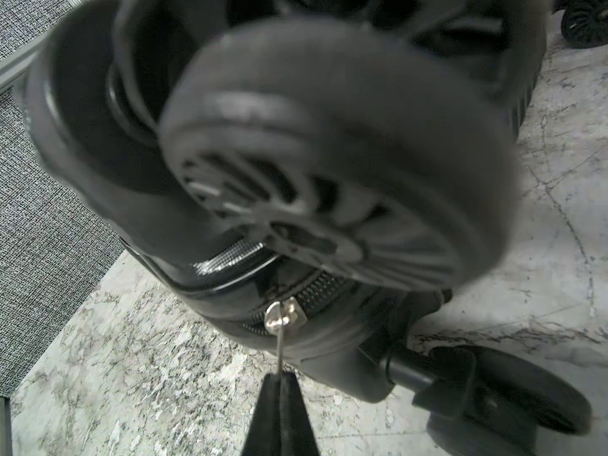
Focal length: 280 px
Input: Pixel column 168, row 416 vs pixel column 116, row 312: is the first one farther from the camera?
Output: no
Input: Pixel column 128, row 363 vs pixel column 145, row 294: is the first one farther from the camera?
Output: no
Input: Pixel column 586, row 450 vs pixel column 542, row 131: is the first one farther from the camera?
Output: no
